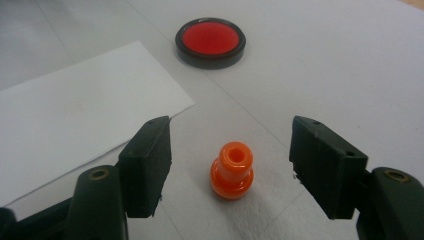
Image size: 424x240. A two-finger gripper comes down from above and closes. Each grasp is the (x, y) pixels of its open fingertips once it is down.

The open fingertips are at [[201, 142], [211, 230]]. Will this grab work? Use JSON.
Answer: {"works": false, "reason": "slips"}

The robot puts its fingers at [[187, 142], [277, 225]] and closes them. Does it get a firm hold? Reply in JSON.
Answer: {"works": true}

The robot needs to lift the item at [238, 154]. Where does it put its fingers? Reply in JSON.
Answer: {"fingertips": [[193, 167], [269, 192]]}

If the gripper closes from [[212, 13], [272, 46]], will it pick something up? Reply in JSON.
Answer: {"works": false, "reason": "misses"}

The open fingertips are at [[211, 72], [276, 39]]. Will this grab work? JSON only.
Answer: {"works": false, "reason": "slips"}

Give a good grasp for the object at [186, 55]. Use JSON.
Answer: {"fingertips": [[166, 44], [254, 47]]}

